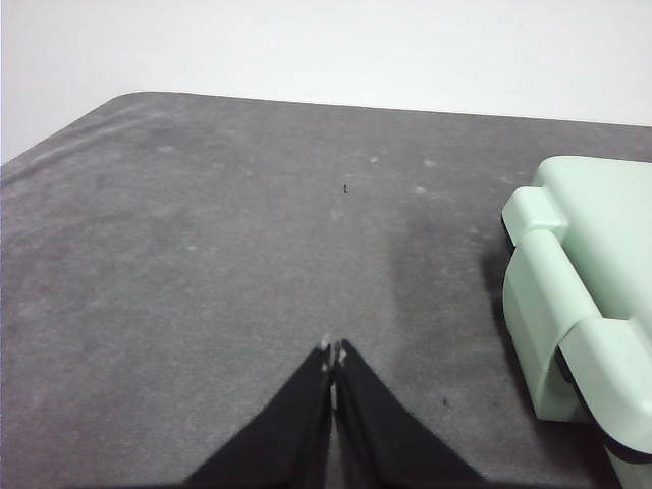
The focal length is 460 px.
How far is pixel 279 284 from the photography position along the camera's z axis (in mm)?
330

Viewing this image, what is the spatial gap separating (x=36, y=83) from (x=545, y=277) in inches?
29.65

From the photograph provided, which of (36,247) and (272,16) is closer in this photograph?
(36,247)

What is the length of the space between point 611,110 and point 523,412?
585mm

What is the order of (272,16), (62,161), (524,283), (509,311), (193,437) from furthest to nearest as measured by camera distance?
1. (272,16)
2. (62,161)
3. (509,311)
4. (524,283)
5. (193,437)

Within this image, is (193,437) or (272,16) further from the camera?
(272,16)

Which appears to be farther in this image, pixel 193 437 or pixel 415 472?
pixel 193 437

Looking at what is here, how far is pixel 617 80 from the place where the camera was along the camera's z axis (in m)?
0.64

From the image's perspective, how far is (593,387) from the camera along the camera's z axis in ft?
0.59

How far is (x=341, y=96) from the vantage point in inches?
26.55

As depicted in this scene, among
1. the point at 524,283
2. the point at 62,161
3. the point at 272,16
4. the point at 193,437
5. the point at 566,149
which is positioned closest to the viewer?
the point at 193,437

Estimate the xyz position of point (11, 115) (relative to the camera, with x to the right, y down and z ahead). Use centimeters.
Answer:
(-49.5, -19.9, 71.2)

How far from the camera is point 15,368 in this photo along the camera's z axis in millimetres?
258

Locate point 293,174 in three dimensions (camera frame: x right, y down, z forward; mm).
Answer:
(-41, -73, 481)

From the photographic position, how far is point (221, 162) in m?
0.49

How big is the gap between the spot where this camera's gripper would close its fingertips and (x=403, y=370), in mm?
159

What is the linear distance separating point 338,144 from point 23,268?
350mm

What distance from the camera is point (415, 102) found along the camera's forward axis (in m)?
0.67

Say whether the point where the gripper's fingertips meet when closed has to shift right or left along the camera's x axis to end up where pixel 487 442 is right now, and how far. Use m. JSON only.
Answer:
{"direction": "right", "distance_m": 0.076}

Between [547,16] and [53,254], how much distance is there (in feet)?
2.06

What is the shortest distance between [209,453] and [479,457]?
0.428 ft

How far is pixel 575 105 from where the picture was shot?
664 millimetres

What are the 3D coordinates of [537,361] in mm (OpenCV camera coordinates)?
(101, 58, 231)

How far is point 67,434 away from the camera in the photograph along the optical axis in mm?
226

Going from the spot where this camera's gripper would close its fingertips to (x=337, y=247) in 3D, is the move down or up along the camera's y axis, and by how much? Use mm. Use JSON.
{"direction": "up", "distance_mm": 28}

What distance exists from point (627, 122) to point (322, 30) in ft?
1.50

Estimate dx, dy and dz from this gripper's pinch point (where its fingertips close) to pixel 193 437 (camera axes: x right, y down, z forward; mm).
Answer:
(-70, 65, 106)
